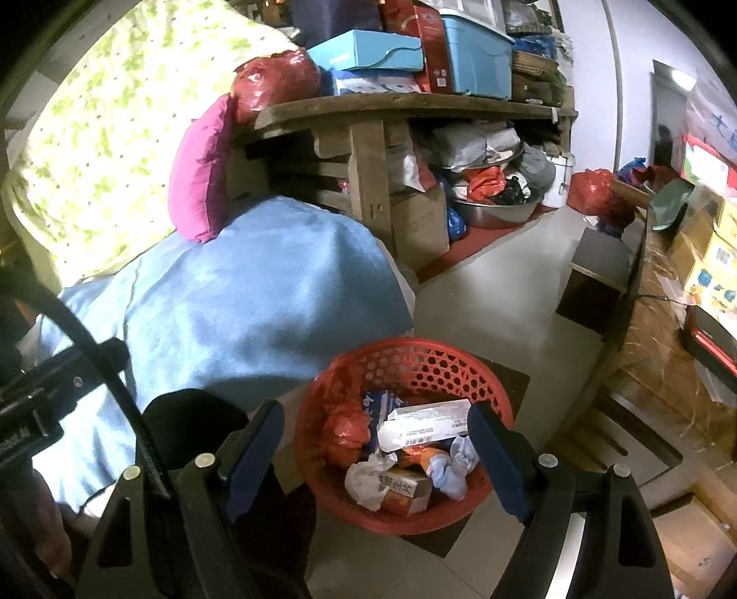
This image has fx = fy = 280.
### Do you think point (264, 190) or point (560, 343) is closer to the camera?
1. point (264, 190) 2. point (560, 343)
2.

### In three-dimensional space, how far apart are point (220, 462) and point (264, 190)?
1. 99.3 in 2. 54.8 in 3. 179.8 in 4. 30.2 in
2.

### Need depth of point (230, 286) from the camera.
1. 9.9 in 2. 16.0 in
2.

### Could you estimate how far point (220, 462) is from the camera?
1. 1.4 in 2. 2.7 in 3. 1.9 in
2.

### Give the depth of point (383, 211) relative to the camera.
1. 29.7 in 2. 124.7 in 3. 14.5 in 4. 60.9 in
1.

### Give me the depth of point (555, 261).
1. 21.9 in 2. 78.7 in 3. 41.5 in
3.

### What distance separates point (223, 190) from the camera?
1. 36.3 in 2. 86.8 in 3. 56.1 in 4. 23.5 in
4.

